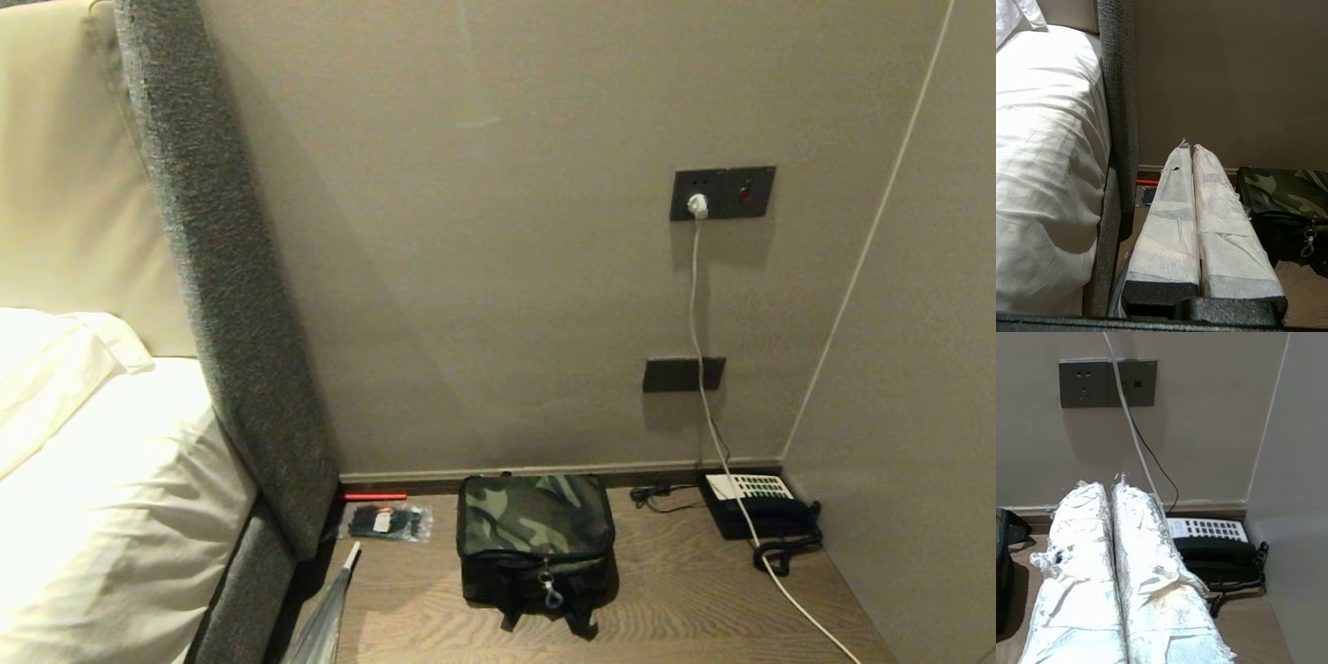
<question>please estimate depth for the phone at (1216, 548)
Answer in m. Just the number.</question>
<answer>0.978</answer>
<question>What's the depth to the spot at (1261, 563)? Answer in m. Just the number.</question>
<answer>0.993</answer>
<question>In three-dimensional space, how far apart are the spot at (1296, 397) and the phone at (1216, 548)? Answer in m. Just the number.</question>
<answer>0.316</answer>
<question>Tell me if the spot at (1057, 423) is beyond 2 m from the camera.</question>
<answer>no</answer>
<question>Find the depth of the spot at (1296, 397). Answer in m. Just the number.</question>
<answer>0.857</answer>
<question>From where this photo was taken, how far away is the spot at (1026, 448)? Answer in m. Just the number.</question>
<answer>0.925</answer>
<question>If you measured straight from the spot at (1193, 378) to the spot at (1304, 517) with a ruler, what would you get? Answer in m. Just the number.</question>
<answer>0.310</answer>
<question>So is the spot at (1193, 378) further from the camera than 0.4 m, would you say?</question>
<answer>yes</answer>
